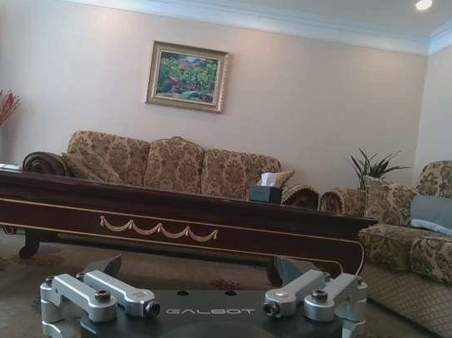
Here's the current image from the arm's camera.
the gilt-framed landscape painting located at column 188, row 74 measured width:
2.6 feet
